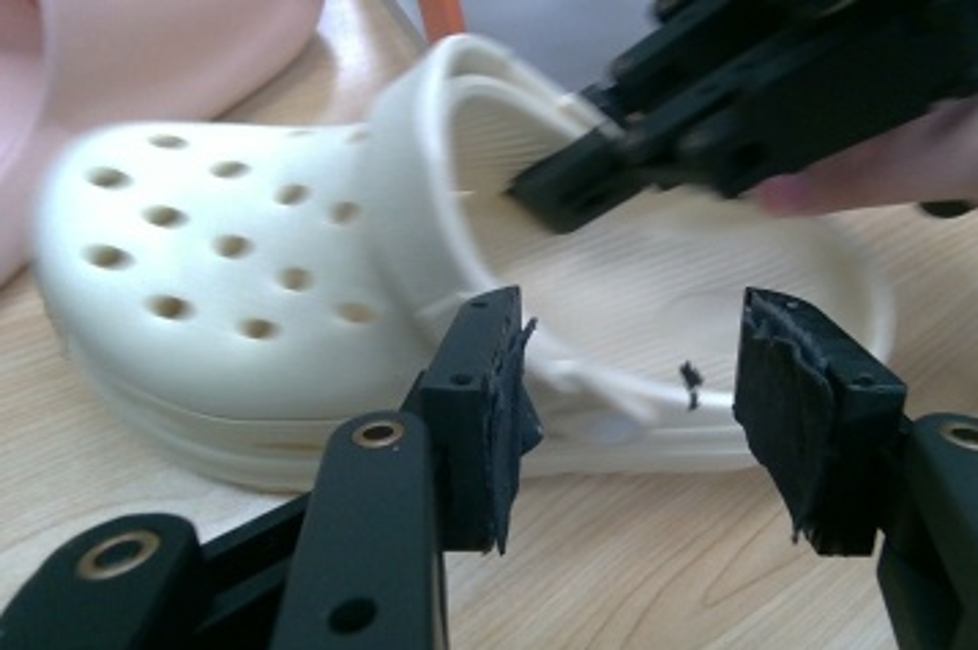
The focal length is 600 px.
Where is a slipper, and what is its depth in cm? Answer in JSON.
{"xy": [266, 255], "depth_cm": 15.7}
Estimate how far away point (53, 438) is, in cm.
18.6
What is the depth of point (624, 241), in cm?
20.5
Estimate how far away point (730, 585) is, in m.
0.206
